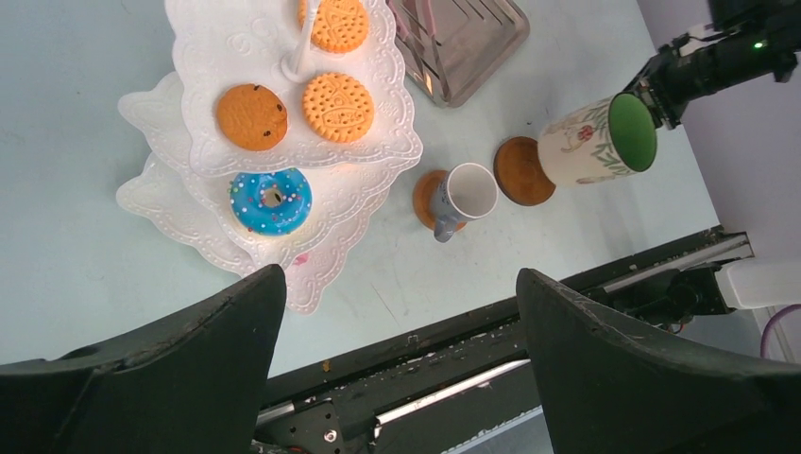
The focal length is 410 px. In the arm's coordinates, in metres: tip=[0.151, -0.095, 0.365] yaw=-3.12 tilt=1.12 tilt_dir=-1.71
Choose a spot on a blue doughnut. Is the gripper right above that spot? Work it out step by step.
Blue doughnut: at (271, 196)
Going straight down, the gripper lands at: (306, 304)
Error right in the image ≈ -0.046 m
Error up in the image ≈ 0.089 m
Image right, in the arm's axes = (cos(yaw), sin(yaw)) = (cos(-3.12), sin(-3.12)) = (-1.000, -0.022)
Image up, in the arm's axes = (-sin(yaw), cos(yaw)) = (0.022, -1.000)
Move = error right × image right + error up × image up = -0.046 × (-1.000, -0.022) + 0.089 × (0.022, -1.000) = (0.048, -0.088) m
Target = tip + move = (0.151, -0.095) + (0.048, -0.088) = (0.199, -0.183) m
Distance to move = √(0.048² + (-0.088)²) = 0.100 m
Lined up (within 0.02 m)? 0.100 ≥ 0.02, so no
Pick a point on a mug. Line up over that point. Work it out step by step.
Mug: at (466, 194)
Going straight down, the gripper lands at: (306, 304)
Error right in the image ≈ 0.189 m
Error up in the image ≈ 0.137 m
Image right, in the arm's axes = (cos(yaw), sin(yaw)) = (cos(-3.12), sin(-3.12)) = (-1.000, -0.022)
Image up, in the arm's axes = (-sin(yaw), cos(yaw)) = (0.022, -1.000)
Move = error right × image right + error up × image up = 0.189 × (-1.000, -0.022) + 0.137 × (0.022, -1.000) = (-0.186, -0.141) m
Target = tip + move = (0.151, -0.095) + (-0.186, -0.141) = (-0.035, -0.236) m
Distance to move = √((-0.186)² + (-0.141)²) = 0.233 m
Lined up to begin with (within 0.02 m)? 0.233 ≥ 0.02, so no
